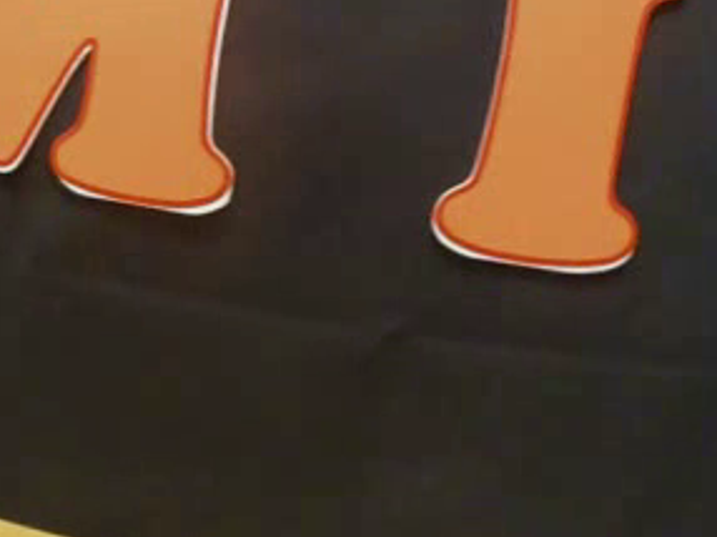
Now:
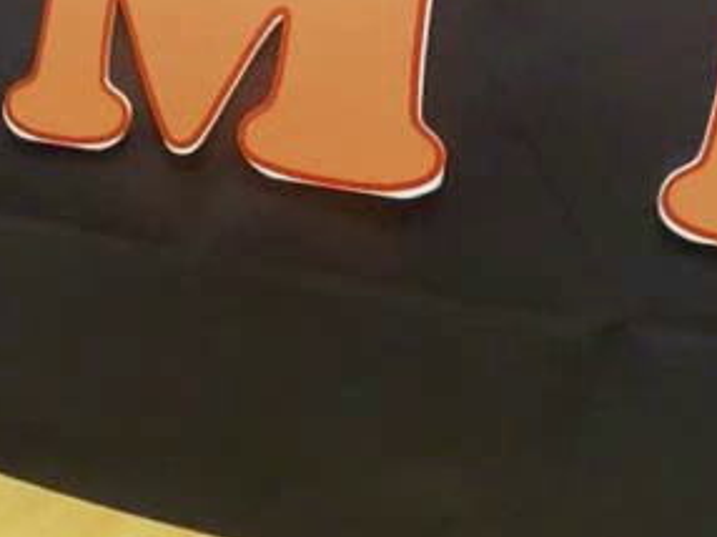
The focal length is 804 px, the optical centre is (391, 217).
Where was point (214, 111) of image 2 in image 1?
[30, 133]
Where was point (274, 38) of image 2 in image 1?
[84, 67]
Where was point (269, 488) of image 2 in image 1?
[86, 487]
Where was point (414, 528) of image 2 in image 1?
[221, 526]
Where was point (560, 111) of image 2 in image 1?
[338, 134]
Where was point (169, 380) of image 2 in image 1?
out of view
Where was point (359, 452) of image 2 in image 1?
[164, 453]
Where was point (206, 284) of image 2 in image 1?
[23, 294]
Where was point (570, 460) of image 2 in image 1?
[359, 463]
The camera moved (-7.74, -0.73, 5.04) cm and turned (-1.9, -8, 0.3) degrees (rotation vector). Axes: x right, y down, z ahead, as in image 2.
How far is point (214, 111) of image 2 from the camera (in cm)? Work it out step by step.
Same point in image 1: (30, 133)
Lens distortion: too large to triangulate
Estimated depth ≈ 61.7 cm
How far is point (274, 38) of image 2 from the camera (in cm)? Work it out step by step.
Same point in image 1: (84, 67)
Lens distortion: too large to triangulate
Estimated depth ≈ 60.1 cm
